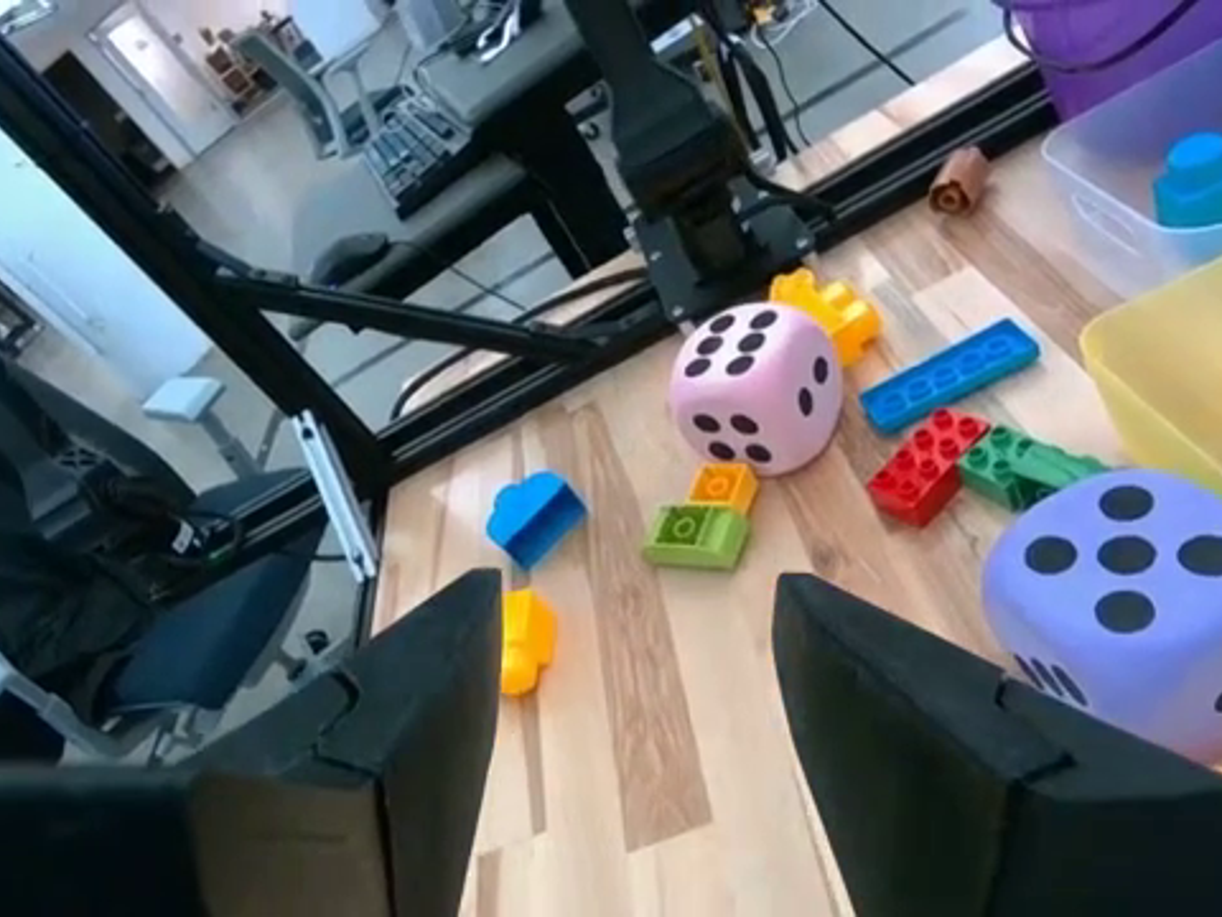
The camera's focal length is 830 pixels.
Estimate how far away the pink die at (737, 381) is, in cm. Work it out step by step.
Actual size: about 10.3 cm
Endpoints: (675, 364), (839, 409)
Size in the image = sqrt((839 - 675)^2 + (409 - 364)^2) = 170 px
Depth = focal length * actual size / size in the image = 830 * 10.3 / 170 = 50.3 cm
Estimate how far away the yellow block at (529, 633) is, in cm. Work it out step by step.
Actual size: about 6.0 cm
Endpoints: (529, 589), (529, 691)
Size in the image = 691 - 589 = 102 px
Depth = focal length * actual size / size in the image = 830 * 6.0 / 102 = 48.8 cm
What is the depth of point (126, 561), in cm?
78.4
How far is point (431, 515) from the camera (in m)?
0.693
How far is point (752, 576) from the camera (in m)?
0.471
